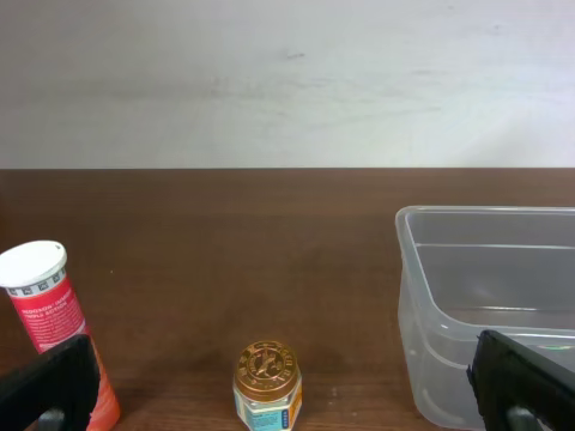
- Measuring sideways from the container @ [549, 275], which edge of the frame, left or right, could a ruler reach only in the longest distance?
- Left.
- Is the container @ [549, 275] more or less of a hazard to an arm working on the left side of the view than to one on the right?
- Less.
